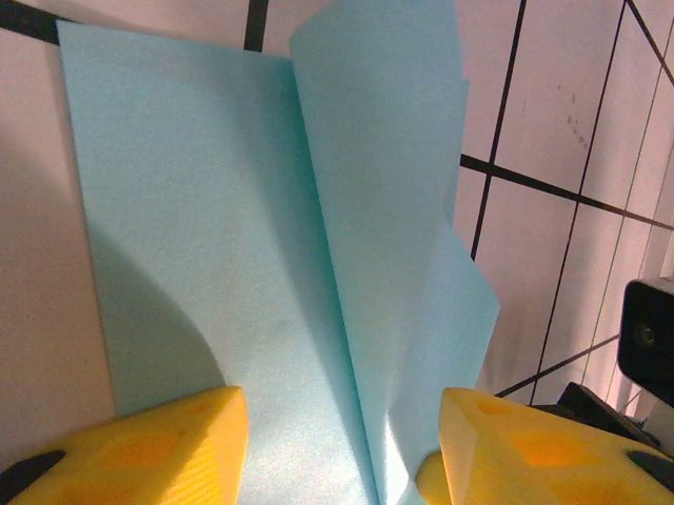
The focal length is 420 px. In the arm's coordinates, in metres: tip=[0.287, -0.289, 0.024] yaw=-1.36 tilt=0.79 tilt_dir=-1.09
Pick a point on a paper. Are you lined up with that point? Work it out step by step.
Paper: at (200, 210)
Where the gripper would land, going straight down: (295, 377)
Error right in the image ≈ -0.021 m
Error up in the image ≈ 0.045 m
Image right, in the arm's axes = (cos(yaw), sin(yaw)) = (cos(-1.36), sin(-1.36)) = (0.209, -0.978)
Image up, in the arm's axes = (-sin(yaw), cos(yaw)) = (0.978, 0.209)
Move = error right · image right + error up · image up = -0.021 · (0.209, -0.978) + 0.045 · (0.978, 0.209) = (0.040, 0.030) m
New position = tip + move = (0.287, -0.289) + (0.040, 0.030) = (0.327, -0.259) m
Distance to move = √(0.040² + 0.030²) = 0.050 m
Lined up (within 0.02 m)? 0.050 ≥ 0.02, so no
